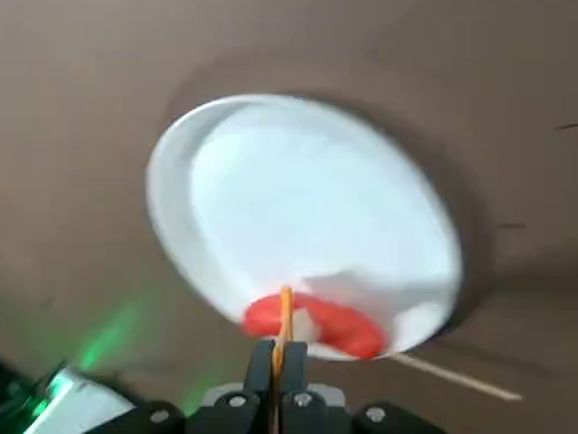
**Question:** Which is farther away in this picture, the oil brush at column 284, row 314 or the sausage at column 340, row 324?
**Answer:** sausage

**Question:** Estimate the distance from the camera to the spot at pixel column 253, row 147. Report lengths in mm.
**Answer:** 237

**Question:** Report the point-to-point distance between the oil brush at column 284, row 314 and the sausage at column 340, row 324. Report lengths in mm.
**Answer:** 70

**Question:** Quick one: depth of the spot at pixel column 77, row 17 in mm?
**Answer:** 245

